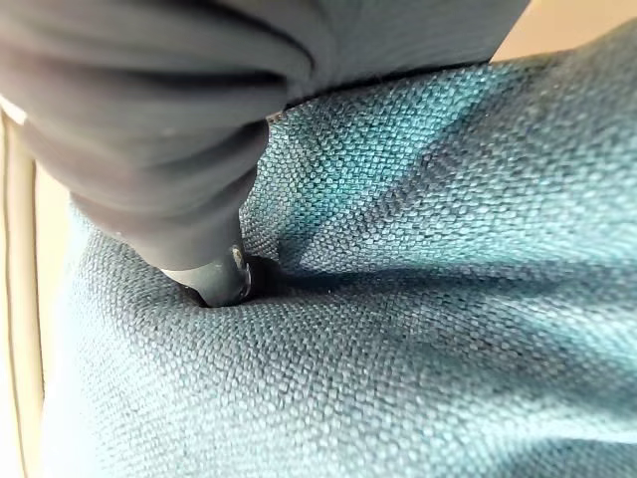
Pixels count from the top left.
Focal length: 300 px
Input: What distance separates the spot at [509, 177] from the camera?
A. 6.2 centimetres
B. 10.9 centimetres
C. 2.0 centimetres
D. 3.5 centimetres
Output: A. 6.2 centimetres
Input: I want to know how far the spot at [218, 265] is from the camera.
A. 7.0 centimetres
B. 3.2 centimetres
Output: A. 7.0 centimetres
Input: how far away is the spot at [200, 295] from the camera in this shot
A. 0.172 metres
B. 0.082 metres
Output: B. 0.082 metres
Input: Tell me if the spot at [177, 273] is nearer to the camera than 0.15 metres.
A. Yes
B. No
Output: A. Yes
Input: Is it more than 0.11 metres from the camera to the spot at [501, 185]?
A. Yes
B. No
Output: B. No
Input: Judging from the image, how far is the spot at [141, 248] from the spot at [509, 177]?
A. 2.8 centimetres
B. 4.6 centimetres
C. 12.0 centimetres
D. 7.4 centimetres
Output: D. 7.4 centimetres
